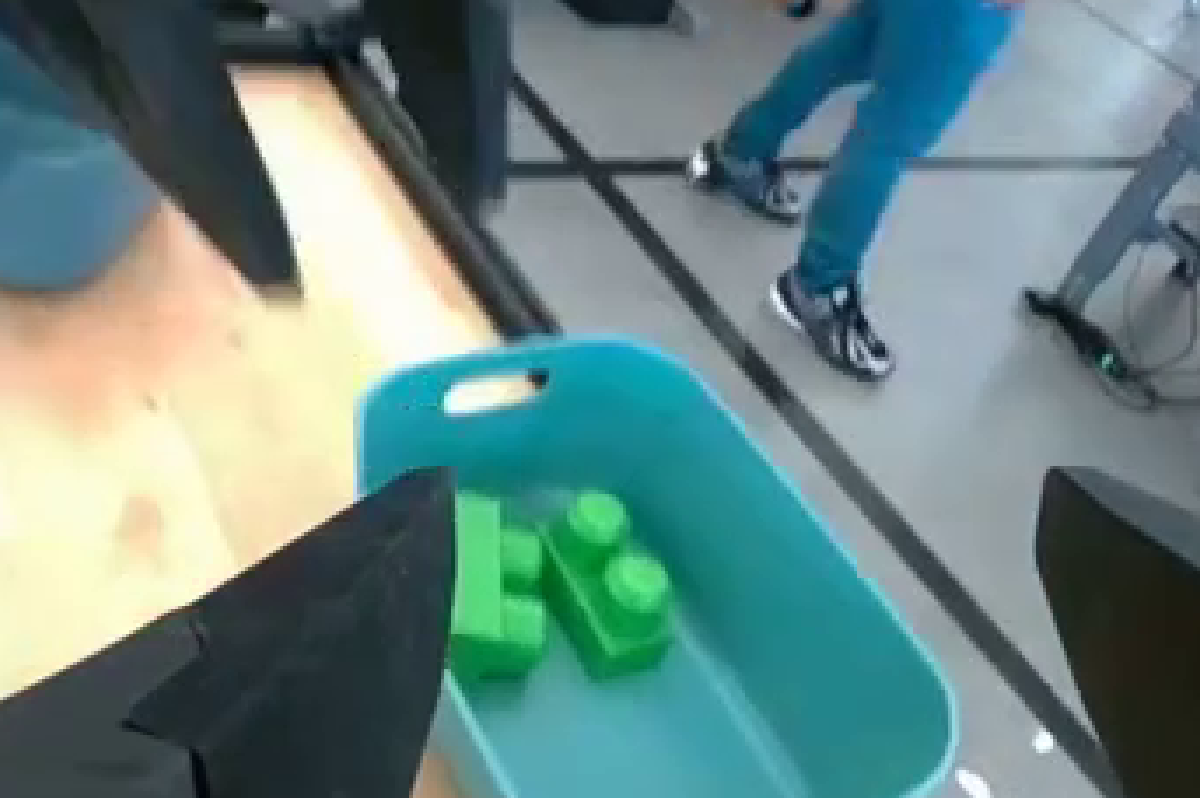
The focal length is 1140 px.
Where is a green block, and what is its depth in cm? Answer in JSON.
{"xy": [606, 575], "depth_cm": 40.7}
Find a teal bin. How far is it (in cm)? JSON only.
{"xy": [669, 785], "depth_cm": 38.7}
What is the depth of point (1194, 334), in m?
2.666
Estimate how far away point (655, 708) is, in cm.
40.9
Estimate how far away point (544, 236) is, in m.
2.125
